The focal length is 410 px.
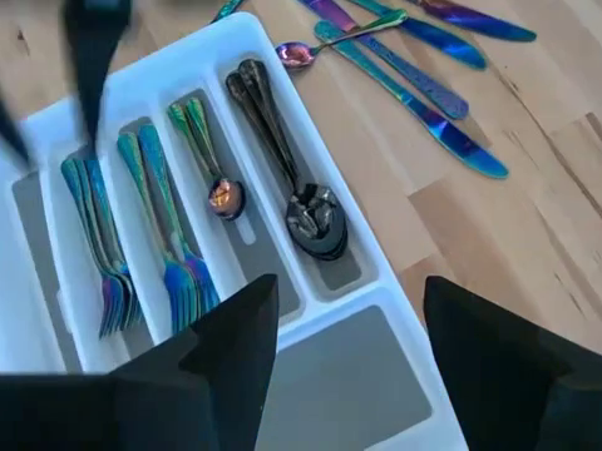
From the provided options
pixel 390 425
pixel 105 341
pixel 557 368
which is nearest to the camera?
pixel 557 368

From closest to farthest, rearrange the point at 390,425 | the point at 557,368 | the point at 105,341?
the point at 557,368
the point at 390,425
the point at 105,341

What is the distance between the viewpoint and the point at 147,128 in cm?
39.2

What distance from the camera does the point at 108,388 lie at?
3.6 centimetres

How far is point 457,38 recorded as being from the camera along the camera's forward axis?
1.217 ft

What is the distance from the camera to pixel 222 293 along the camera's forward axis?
0.34 metres

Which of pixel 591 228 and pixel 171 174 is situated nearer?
pixel 591 228

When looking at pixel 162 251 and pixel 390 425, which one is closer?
pixel 390 425

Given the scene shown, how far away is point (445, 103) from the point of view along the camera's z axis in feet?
1.17

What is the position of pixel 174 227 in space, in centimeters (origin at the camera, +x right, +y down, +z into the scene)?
(-11.3, 0.2, 36.9)

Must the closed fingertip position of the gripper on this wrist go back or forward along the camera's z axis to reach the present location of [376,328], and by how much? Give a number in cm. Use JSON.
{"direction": "forward", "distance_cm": 21.5}

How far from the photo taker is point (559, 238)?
322 mm

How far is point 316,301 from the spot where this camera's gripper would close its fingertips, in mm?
203

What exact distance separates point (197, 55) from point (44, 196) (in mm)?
189

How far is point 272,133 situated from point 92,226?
189 millimetres

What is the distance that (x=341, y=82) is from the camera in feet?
1.25

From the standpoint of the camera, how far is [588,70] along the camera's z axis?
0.35 meters

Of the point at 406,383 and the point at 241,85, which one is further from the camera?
the point at 241,85

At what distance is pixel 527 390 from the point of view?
63mm

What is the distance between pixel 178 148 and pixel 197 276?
123 mm

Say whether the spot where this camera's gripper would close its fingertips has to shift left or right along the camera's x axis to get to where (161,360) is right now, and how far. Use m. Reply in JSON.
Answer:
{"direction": "left", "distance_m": 0.036}

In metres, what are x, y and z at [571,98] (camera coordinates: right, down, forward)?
(0.236, -0.111, 0.343)

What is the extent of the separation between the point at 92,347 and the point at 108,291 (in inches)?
1.91

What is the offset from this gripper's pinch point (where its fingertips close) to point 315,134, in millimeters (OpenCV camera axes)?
(-3, -89, 212)

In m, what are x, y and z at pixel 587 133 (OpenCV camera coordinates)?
(0.244, -0.079, 0.335)

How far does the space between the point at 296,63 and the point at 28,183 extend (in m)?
0.29
